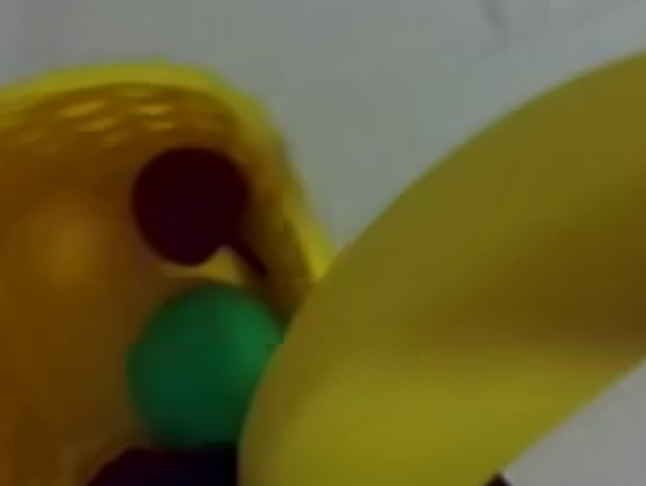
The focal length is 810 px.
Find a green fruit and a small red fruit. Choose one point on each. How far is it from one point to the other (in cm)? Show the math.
Green fruit: pixel (207, 366), depth ≈ 30.7 cm
Small red fruit: pixel (188, 203), depth ≈ 33.1 cm
Offset across the image ≈ 6.4 cm
Depth offset = 33.1 - 30.7 = 2.4 cm
Straight-line distance = √(offset across the image² + depth offset²) = √(6.4² + 2.4²) = 6.8 cm
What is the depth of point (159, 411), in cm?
31.5
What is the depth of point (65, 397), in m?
0.35
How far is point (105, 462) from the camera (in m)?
0.35
